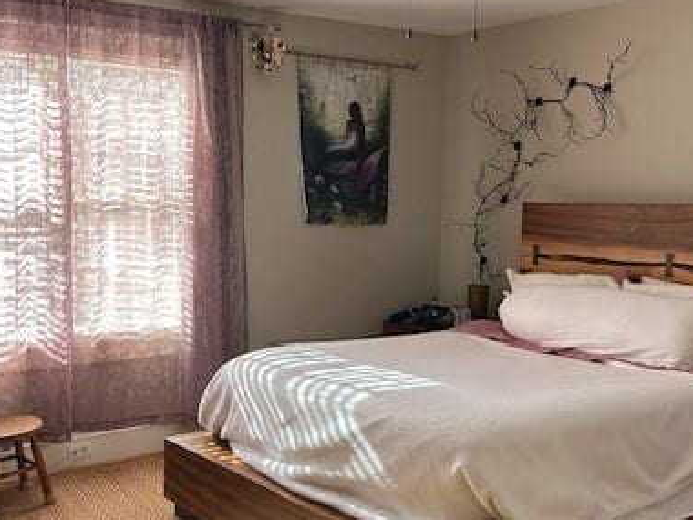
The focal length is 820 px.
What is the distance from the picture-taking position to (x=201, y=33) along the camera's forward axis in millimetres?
4201

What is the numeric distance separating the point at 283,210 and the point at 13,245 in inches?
61.0

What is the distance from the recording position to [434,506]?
2354 mm

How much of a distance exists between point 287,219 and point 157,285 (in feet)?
2.95

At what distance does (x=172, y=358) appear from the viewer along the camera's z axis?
4.24 metres

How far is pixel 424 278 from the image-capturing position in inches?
211

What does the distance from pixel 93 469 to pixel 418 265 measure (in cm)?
240

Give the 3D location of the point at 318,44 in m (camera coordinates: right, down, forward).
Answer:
(-0.17, -1.24, 4.75)

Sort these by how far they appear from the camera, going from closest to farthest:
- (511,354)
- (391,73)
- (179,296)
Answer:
(511,354) → (179,296) → (391,73)

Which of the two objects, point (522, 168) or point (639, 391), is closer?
point (639, 391)

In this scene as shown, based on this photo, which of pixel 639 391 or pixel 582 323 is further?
pixel 582 323

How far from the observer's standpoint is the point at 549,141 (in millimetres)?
4745

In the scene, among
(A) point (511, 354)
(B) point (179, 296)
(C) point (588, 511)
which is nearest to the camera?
(C) point (588, 511)

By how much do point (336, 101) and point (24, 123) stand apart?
1.84 m

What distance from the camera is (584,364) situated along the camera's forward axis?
3422 millimetres

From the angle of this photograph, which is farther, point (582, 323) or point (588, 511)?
point (582, 323)

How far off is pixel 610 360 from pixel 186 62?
2.47 m

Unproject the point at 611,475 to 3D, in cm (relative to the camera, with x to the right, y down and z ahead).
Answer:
(79, 64, 253)

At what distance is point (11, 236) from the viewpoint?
3.67 metres

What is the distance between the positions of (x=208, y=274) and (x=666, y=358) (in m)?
2.21

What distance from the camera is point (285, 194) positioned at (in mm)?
4669

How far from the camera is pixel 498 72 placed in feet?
16.5

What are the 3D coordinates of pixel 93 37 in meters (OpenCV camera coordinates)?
(-1.21, -1.06, 3.87)
